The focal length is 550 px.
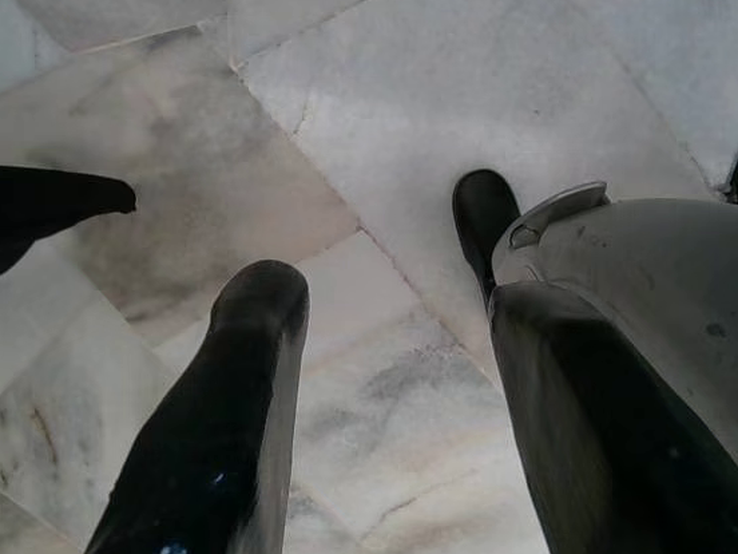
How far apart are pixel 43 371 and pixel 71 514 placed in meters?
0.210

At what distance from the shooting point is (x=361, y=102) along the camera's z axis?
0.589 metres

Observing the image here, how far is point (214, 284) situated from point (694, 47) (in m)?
0.579

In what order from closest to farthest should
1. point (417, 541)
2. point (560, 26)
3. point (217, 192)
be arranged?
point (560, 26), point (217, 192), point (417, 541)

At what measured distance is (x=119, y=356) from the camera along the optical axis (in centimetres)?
68.3

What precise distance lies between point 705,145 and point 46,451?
34.90 inches

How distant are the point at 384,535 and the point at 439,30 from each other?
24.00 inches

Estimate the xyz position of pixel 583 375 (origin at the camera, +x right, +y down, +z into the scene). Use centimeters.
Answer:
(2.7, 1.2, 6.8)

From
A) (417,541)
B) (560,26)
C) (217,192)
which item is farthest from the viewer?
(417,541)

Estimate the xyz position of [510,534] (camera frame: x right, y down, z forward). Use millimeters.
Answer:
(176, 322, 682)

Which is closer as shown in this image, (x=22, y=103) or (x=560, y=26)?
(x=560, y=26)

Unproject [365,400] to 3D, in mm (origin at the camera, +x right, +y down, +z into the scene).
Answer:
(-4, 150, 659)

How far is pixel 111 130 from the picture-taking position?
0.625 metres

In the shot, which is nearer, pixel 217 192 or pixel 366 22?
pixel 366 22

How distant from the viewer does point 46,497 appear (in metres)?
0.741

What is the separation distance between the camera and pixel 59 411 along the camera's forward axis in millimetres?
709

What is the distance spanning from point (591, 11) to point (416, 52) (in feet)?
0.594

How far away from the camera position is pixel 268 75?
59.3 cm

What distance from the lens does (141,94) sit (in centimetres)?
61.2

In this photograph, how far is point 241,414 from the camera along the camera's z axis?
60 millimetres

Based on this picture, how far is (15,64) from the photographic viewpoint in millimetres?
619

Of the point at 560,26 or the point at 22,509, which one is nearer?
the point at 560,26

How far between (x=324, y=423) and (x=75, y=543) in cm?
41.3
